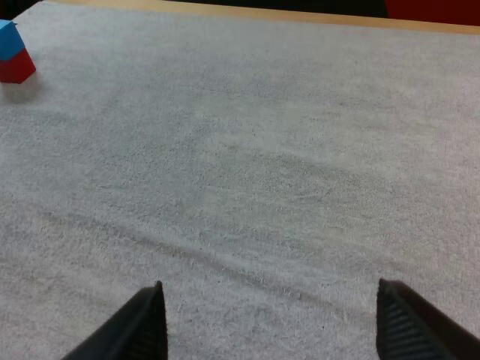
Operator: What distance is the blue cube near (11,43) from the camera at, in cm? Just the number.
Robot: 63.3
